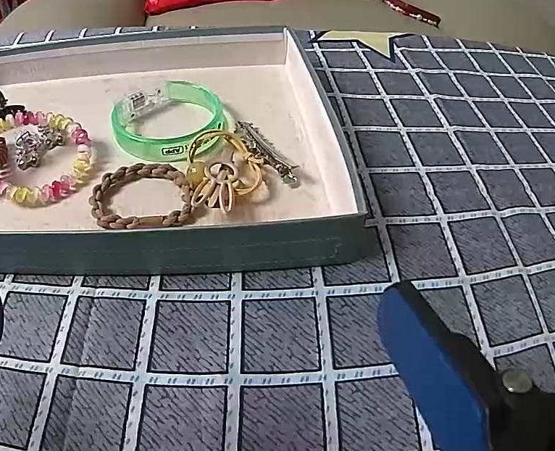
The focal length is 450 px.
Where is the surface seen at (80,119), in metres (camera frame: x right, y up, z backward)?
(-0.141, 0.075, -0.290)

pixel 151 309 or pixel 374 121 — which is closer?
pixel 151 309

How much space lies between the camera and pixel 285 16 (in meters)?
0.662

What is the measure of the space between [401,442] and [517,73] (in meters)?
0.370

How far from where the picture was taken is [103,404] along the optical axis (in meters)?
0.164

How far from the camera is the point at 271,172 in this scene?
26.4 cm

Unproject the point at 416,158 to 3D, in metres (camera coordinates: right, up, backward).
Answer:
(0.093, 0.041, -0.285)

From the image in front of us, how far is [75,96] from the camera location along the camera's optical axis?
12.32 inches

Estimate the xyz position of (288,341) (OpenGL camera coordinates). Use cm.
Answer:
(0.6, -5.1, -19.4)

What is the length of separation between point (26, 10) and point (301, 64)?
0.554 meters

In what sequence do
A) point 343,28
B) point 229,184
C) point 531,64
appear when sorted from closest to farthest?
point 229,184, point 531,64, point 343,28

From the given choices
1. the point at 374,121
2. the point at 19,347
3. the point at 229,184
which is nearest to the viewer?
the point at 19,347

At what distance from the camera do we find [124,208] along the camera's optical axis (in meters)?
0.234

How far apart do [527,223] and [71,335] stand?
26.1 centimetres

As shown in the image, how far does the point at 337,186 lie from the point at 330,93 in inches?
4.62

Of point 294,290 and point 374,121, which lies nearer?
point 294,290

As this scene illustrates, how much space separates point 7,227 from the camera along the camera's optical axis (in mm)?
218

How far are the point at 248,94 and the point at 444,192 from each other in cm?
16.0

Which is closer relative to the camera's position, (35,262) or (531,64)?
(35,262)

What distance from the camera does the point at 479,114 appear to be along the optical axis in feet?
1.081

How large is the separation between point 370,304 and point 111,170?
168 mm

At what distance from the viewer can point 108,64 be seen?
332 mm

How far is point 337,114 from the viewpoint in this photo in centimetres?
31.3
